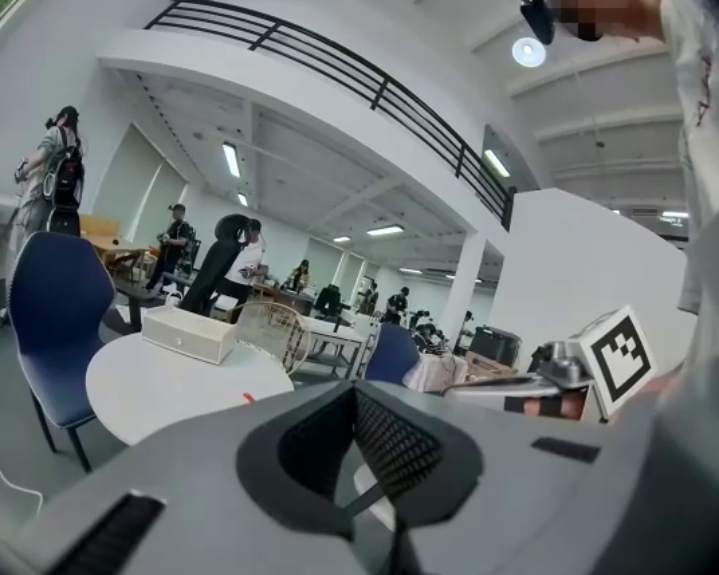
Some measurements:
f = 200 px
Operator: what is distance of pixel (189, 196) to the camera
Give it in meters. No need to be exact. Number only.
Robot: 3.99
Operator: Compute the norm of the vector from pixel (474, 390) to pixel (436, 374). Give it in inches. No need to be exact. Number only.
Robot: 63
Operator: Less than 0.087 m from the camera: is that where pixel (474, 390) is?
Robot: no
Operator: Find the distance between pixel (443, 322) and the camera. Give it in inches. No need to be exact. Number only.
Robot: 113
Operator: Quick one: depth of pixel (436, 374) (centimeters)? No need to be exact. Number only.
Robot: 154
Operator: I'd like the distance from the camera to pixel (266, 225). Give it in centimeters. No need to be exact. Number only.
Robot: 501
